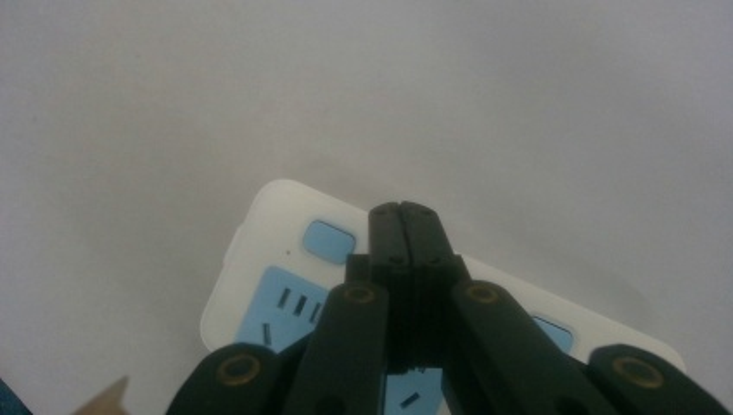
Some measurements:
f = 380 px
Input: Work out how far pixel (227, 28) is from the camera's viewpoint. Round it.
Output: 7 in
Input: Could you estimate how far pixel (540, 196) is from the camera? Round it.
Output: 6 in
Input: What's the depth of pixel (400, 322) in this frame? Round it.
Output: 3 in
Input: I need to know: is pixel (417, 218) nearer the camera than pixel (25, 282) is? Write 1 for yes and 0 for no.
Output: 1
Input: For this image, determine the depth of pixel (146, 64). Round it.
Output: 7 in
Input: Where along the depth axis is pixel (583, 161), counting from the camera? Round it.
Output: 6 in
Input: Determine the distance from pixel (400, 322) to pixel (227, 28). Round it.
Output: 6 in
